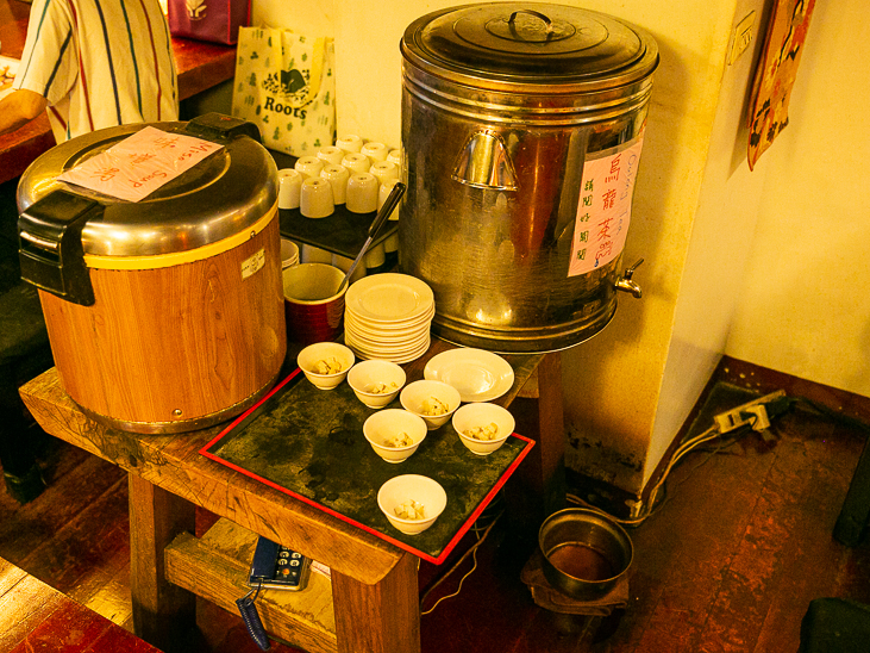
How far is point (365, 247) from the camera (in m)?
2.115
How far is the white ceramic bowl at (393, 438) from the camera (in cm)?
178.7
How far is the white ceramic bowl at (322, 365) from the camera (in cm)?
194.9
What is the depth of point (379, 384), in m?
1.904
